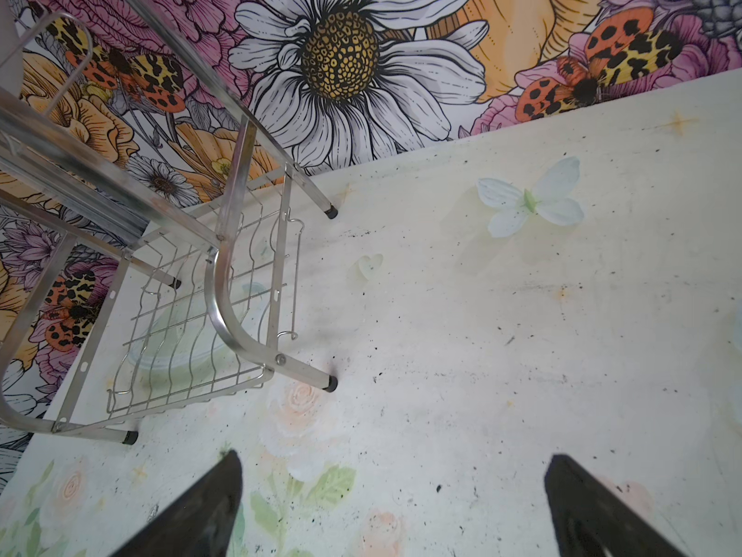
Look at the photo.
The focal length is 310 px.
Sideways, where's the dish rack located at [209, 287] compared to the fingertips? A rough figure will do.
13 centimetres left.
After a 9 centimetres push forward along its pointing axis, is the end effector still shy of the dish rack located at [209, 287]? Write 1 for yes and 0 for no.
1
